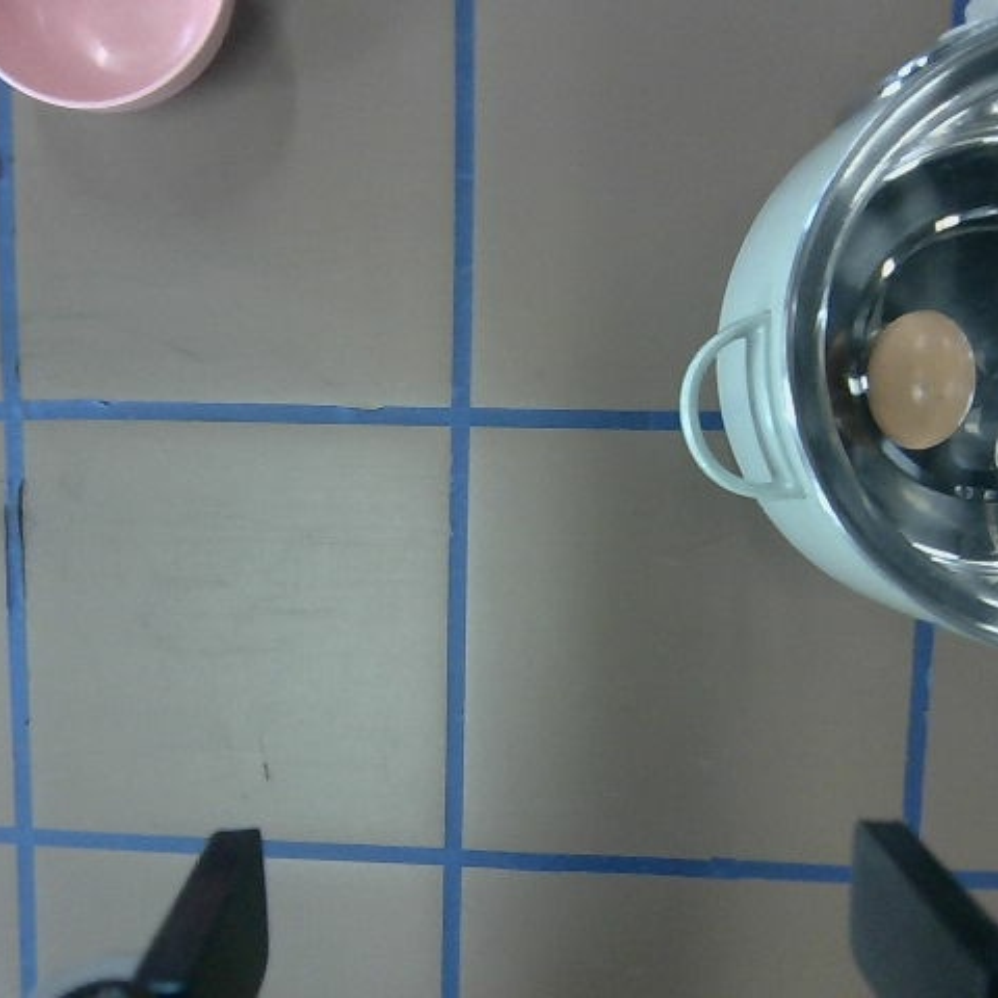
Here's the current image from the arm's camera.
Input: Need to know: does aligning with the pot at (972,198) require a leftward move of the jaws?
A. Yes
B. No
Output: B
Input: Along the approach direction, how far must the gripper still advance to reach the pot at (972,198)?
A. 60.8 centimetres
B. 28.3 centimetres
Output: B
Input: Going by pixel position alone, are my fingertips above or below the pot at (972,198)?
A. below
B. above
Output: A
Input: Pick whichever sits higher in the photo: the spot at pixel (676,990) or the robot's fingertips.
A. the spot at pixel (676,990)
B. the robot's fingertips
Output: B
